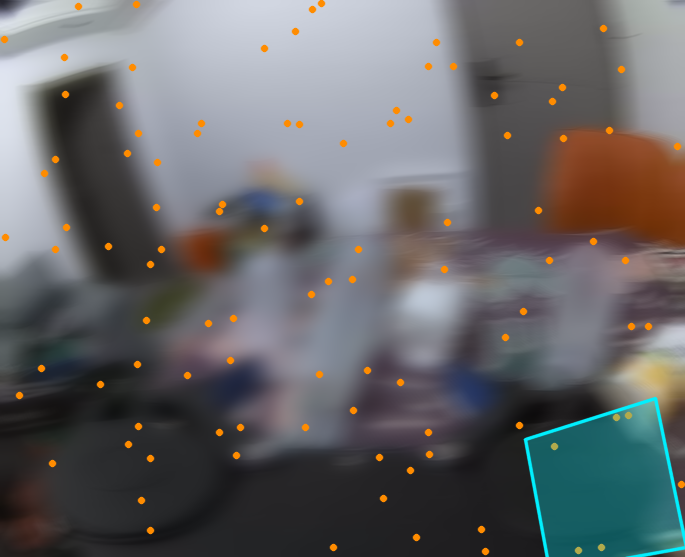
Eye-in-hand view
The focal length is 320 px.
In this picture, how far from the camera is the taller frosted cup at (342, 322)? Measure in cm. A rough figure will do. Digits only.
29
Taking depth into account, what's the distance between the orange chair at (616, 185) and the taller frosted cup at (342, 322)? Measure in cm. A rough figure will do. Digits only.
73
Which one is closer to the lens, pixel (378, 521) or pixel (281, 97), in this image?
pixel (378, 521)
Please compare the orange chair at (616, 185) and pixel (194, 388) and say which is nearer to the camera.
pixel (194, 388)
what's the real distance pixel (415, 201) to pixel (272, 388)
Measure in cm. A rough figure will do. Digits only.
150
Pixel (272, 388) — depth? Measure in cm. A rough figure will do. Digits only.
31
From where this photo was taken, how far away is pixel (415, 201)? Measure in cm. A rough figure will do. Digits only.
164
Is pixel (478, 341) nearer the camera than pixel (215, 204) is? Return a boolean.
true
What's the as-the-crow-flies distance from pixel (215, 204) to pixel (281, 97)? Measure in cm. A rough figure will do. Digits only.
100
